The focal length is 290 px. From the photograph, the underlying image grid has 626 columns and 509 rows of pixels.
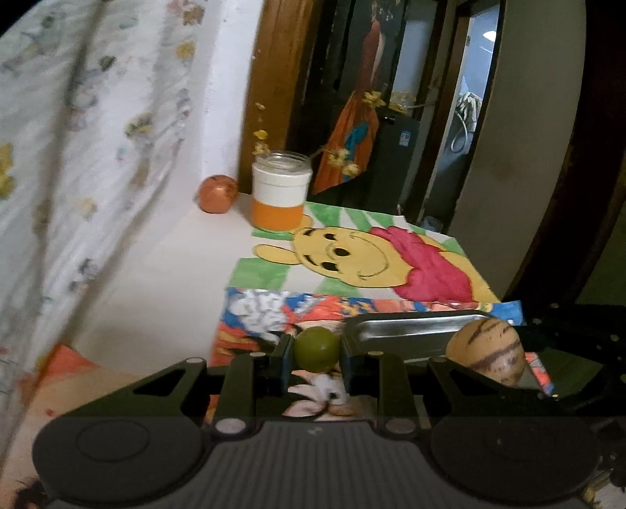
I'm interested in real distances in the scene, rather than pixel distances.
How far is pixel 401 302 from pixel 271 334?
0.499 feet

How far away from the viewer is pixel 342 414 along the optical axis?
0.671 ft

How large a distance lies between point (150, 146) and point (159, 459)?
0.914 feet

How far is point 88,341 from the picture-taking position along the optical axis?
0.196 m

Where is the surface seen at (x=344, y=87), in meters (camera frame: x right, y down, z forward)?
(0.083, -0.528, 0.715)

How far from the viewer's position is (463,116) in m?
1.894

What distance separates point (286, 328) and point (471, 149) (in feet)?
5.322

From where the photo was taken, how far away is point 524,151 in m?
0.924

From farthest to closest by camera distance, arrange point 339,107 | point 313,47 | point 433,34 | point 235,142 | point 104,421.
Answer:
1. point 433,34
2. point 339,107
3. point 313,47
4. point 235,142
5. point 104,421

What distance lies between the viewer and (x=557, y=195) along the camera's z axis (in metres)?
0.678

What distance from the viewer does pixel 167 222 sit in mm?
373

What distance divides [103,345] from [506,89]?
5.593ft

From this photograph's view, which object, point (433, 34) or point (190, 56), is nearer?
point (190, 56)

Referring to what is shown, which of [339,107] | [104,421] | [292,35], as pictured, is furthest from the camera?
[339,107]

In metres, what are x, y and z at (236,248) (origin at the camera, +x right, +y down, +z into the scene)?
(-0.105, -0.031, 0.375)

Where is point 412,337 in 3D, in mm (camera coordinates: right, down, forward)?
(100, 69, 285)

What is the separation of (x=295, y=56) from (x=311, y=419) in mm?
495

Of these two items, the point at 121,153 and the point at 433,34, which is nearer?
the point at 121,153

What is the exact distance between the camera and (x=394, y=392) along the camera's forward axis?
76mm

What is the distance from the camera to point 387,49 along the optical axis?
0.912 m

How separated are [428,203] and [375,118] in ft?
4.631

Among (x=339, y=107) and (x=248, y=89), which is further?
(x=339, y=107)

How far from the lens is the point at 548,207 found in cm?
72.4
